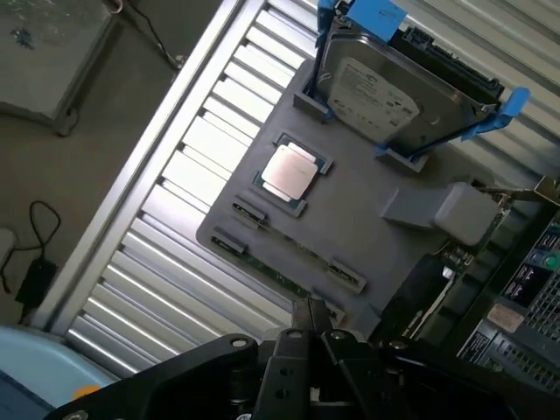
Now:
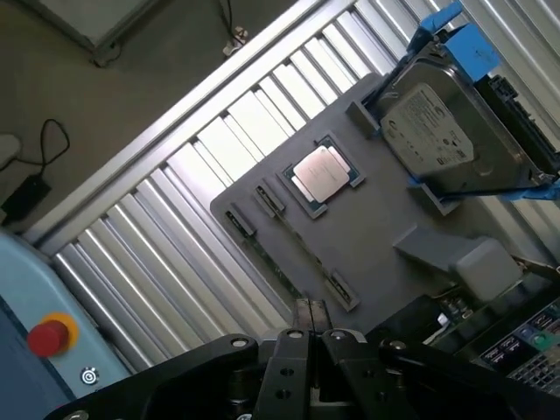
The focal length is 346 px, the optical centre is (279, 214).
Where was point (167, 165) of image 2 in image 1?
[144, 212]
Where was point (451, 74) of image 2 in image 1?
[365, 41]
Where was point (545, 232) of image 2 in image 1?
[525, 155]
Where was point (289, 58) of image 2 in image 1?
[223, 72]
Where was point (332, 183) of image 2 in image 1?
[303, 177]
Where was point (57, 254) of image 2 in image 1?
[69, 330]
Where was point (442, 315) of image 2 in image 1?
[446, 269]
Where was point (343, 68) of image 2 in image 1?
[278, 65]
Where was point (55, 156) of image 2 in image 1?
[51, 234]
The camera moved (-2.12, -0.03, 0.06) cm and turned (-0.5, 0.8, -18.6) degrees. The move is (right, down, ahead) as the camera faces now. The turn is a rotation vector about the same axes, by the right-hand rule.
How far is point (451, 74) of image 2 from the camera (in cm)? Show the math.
In image 1: (365, 41)
Lens distortion: small
With the camera's turn undone = (365, 41) rotated by (0.5, -0.8, 18.6) degrees = (411, 74)
Shift in x = 411 - 451 = -40 px
Pixels from centre = 411 - 279 = 132 px
Depth = (focal length * move right - pixels from centre * move ahead) / shift = (346 * (-2.12) - 132 * 0.06) / (-40) = (-733.52 - 7.92) / (-40) = -741.44 / (-40) = 18.5 cm
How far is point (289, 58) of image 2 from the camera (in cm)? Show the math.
In image 1: (223, 72)
Lens distortion: small
With the camera's turn undone = (223, 72) rotated by (0.5, -0.8, 18.6) degrees = (267, 57)
Shift in x = 267 - 289 = -22 px
Pixels from centre = 267 - 279 = -12 px
Depth = (focal length * move right - pixels from centre * move ahead) / shift = (346 * (-2.12) - (-12) * 0.06) / (-22) = (-733.52 - (-0.72)) / (-22) = -732.8 / (-22) = 33.3 cm
